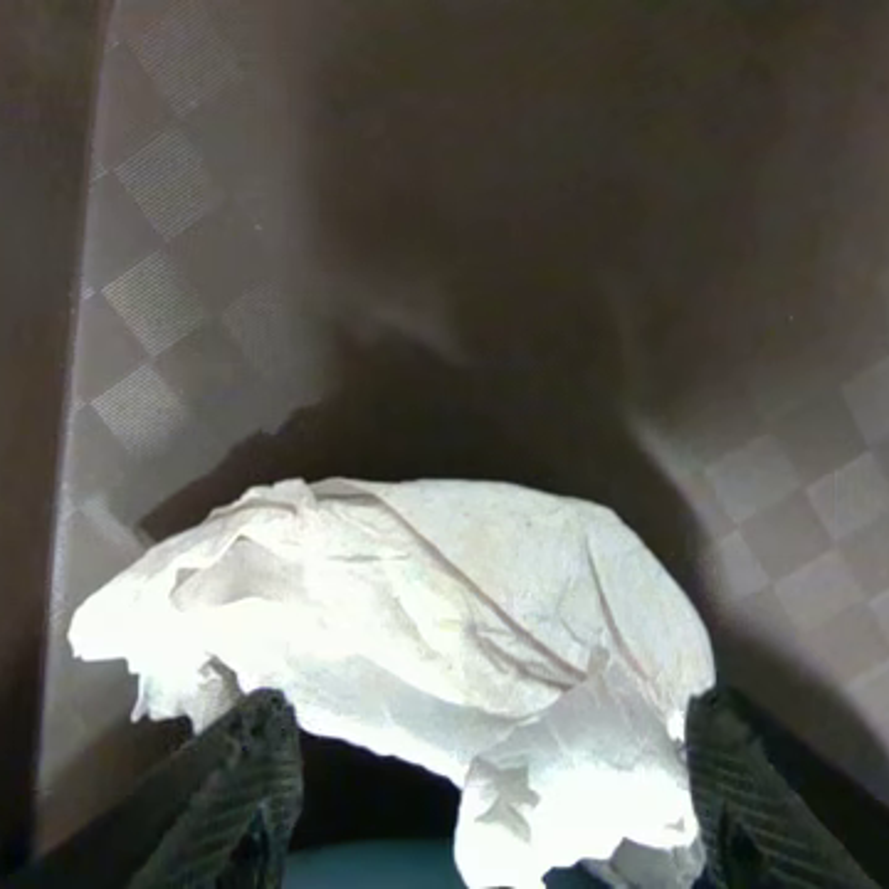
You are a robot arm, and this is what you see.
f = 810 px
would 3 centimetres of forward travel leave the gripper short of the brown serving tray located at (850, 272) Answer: yes
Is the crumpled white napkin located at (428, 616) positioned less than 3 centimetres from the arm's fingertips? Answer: yes
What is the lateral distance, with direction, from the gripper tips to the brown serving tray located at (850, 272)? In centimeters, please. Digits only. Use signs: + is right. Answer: +5.8
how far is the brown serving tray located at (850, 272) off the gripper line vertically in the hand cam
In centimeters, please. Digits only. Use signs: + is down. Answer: -4.2
